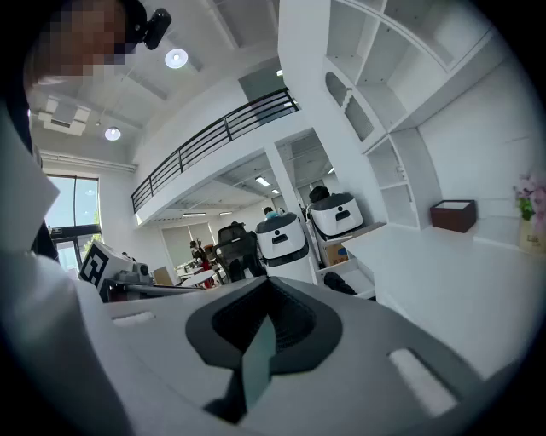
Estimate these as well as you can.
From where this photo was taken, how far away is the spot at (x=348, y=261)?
Roughly 743mm from the viewpoint.

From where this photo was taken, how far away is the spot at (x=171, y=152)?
Roughly 2803mm from the viewpoint.

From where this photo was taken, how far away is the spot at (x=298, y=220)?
Roughly 1433mm from the viewpoint.

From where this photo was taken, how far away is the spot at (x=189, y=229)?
Roughly 5223mm from the viewpoint.

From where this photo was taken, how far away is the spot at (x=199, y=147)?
Roughly 2646mm from the viewpoint.

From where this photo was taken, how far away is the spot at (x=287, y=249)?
Roughly 1316mm from the viewpoint.

